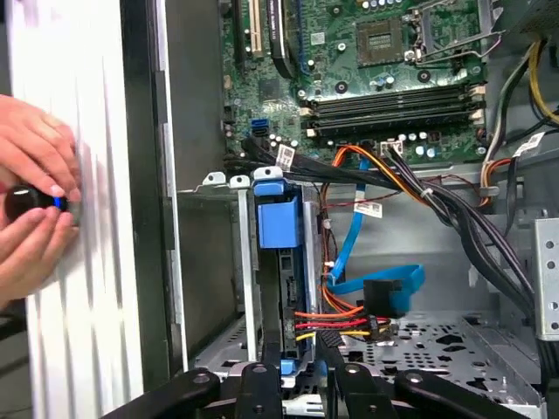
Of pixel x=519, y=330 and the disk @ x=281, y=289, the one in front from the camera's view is the disk @ x=281, y=289.
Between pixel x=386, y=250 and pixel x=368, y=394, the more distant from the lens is pixel x=386, y=250.
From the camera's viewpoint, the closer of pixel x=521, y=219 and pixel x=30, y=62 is pixel x=521, y=219.
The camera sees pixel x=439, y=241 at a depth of 33.3 cm.
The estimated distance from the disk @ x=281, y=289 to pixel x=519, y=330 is 20.9 cm.
